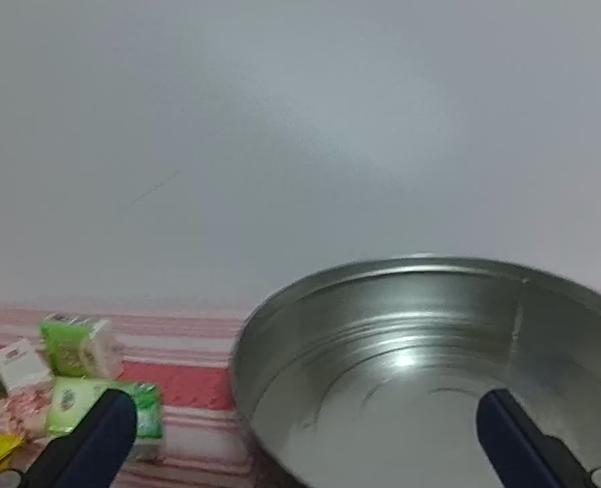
The spot at (470, 92) lies at roughly 32 cm from the camera.
The spot at (9, 156) lies at roughly 37 cm from the camera.
The spot at (499, 269) lies at roughly 30 cm from the camera.
The spot at (89, 9) lies at roughly 31 cm from the camera.
